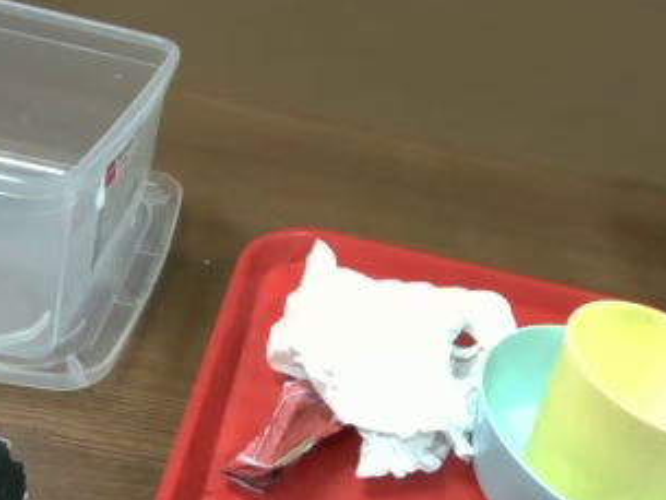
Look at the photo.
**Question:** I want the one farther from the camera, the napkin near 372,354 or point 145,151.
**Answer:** Point 145,151 is the farther one.

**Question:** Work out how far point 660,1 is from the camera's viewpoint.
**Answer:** Its depth is about 56.1 centimetres.

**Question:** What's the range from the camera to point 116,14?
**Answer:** It's about 57.9 centimetres away.

